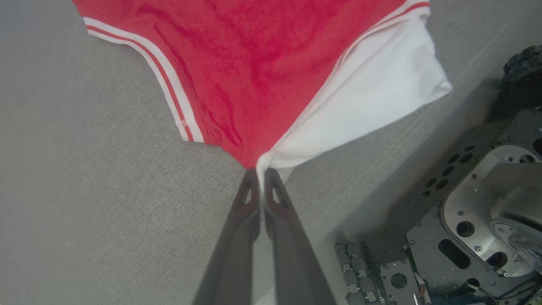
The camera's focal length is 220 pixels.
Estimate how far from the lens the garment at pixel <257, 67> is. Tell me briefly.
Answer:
Roughly 178 mm.
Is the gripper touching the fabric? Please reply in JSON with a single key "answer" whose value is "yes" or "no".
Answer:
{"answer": "yes"}
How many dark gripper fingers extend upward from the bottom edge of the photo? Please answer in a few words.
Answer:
Two gripper fingers.
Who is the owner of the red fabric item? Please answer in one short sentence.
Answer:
The photo does not show who owns it, so I cannot tell.
